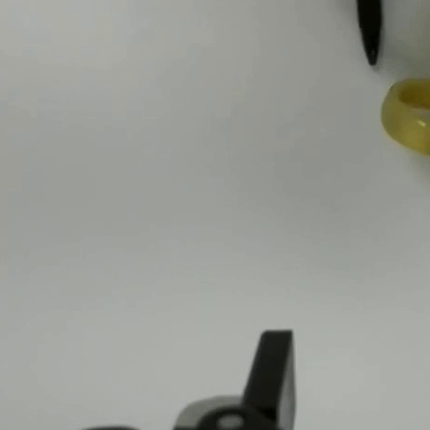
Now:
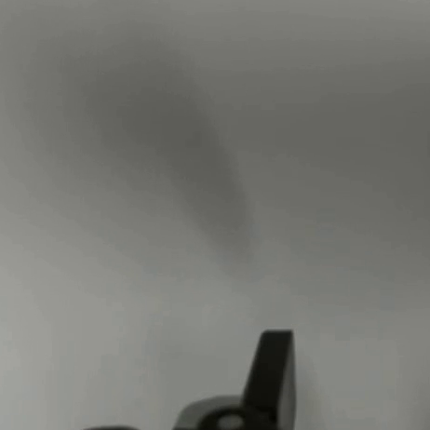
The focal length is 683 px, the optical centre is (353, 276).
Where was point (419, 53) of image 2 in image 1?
out of view
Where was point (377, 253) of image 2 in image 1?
out of view
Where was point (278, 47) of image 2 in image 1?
out of view
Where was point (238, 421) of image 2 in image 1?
on the gripper
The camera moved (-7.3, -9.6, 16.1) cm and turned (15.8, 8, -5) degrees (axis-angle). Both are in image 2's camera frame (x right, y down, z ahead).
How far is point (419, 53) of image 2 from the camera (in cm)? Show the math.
In image 1: out of view, so can't triangulate
Depth ≈ 16.6 cm
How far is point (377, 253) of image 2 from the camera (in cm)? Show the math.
In image 1: out of view, so can't triangulate
Depth ≈ 18.2 cm
